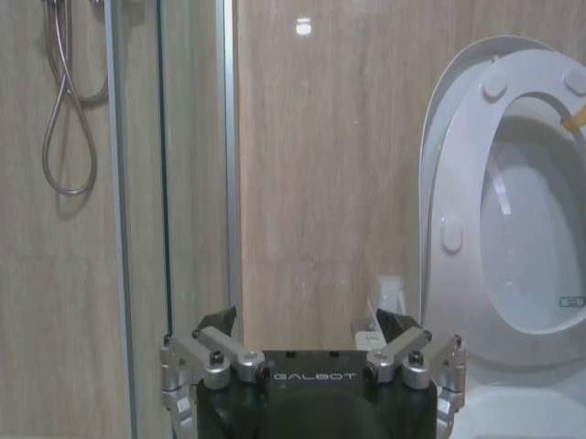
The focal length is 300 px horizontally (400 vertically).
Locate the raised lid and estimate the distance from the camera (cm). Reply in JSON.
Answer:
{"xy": [434, 137], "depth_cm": 53.7}

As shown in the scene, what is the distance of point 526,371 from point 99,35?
1.163 metres

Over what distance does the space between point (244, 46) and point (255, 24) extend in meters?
0.053

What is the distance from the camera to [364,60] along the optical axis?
831 mm

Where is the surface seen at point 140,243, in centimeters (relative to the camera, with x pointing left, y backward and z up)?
(44.3, -84.8, -4.2)

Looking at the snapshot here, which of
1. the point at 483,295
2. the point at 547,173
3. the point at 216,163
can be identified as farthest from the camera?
the point at 216,163

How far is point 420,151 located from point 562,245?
315 millimetres

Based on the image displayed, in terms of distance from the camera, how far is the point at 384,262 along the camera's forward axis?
853mm

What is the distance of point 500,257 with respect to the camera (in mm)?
570

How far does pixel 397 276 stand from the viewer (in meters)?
0.852

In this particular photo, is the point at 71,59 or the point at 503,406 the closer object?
the point at 503,406

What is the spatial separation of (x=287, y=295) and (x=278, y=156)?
0.302m

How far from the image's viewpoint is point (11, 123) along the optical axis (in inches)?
34.13

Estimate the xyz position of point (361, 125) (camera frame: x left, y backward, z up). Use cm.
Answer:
(-18.9, -84.2, 21.1)

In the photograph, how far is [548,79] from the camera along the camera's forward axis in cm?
50.9

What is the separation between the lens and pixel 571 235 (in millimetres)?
554

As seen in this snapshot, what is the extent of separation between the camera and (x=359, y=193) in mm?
847

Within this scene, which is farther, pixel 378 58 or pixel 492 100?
pixel 378 58
